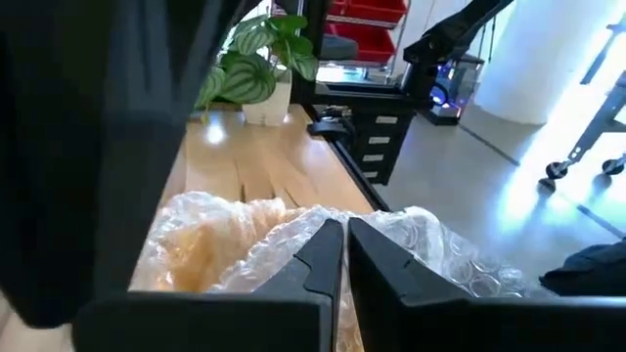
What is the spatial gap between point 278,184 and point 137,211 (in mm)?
294

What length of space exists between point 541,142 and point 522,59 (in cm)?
69.7

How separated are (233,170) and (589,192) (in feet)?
7.619

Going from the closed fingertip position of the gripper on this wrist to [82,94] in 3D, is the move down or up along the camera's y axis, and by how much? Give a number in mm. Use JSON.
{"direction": "up", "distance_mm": 33}

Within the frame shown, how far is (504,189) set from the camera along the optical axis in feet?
6.086

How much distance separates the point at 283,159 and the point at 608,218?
81.37 inches

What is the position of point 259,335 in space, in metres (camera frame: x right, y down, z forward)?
(-0.006, 0.017, 0.035)

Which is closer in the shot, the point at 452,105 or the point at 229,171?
the point at 229,171

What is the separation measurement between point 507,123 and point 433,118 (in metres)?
0.792

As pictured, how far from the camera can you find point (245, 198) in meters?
0.325

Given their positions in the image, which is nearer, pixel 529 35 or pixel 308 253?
pixel 308 253

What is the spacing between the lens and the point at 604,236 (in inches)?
62.72

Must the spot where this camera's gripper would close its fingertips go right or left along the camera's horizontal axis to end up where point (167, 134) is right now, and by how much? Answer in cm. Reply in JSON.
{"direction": "left", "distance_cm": 3.8}

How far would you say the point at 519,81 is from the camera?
8.647 ft

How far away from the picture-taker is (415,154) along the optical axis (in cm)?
204.7

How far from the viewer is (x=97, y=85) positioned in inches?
2.04

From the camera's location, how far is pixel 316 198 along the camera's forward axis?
13.56 inches

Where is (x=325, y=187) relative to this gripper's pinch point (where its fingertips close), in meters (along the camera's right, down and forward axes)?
(0.001, -0.010, 0.254)

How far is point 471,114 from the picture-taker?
112.89 inches

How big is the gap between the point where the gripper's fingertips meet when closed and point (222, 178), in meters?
0.262

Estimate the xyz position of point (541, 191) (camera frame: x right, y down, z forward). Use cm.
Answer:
(136.4, 7.2, 189.6)

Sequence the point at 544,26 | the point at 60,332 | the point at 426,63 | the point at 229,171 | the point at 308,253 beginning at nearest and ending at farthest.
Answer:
the point at 308,253
the point at 60,332
the point at 229,171
the point at 426,63
the point at 544,26

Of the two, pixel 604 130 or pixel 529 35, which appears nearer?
pixel 604 130

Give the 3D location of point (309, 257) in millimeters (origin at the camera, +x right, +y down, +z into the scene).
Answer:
(-1, 18, 73)

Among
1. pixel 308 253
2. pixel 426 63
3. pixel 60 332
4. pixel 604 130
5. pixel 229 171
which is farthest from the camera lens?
pixel 604 130

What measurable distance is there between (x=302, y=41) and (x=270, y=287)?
1.322 ft

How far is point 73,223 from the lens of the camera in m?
0.057
